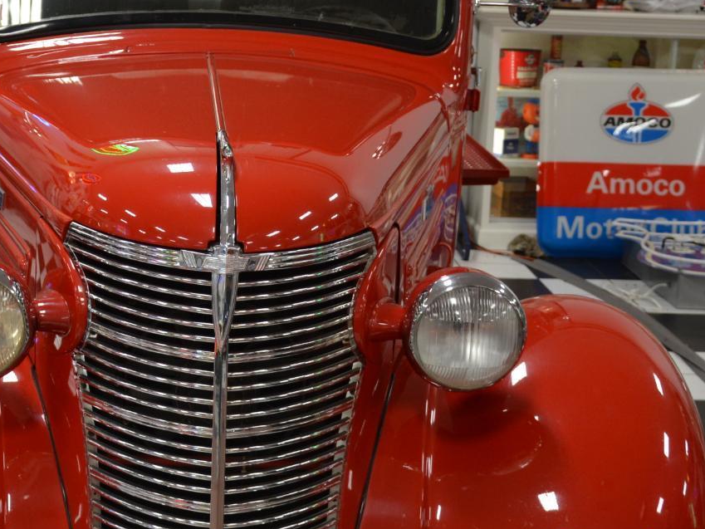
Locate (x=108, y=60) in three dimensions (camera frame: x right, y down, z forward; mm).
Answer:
(-461, -387, 2533)

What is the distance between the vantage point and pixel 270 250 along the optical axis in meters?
1.97

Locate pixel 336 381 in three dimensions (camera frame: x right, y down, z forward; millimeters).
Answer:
(-26, 180, 2104)

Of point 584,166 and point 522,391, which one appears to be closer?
point 522,391

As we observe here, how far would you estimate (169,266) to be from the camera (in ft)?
6.44

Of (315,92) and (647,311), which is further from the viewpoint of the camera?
(647,311)

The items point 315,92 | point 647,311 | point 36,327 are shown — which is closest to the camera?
point 36,327

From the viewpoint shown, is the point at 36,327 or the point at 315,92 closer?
the point at 36,327

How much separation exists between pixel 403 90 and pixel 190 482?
945 mm

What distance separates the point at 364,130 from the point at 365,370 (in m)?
0.42

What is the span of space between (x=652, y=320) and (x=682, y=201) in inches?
47.0

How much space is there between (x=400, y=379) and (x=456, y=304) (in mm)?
259

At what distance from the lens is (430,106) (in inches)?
102

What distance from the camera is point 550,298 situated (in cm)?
267

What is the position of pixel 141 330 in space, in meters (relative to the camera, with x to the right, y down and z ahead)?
(-0.31, 0.10, 2.00)

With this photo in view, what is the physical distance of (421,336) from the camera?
2.08 metres

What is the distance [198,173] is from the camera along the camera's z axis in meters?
2.02

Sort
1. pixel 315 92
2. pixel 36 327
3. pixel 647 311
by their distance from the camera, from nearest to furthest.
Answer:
1. pixel 36 327
2. pixel 315 92
3. pixel 647 311

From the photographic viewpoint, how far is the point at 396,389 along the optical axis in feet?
7.43

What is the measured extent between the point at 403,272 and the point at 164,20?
0.75 m

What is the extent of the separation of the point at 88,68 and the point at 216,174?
2.00 feet

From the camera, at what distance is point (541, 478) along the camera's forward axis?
85.9 inches

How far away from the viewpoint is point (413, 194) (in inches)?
92.1
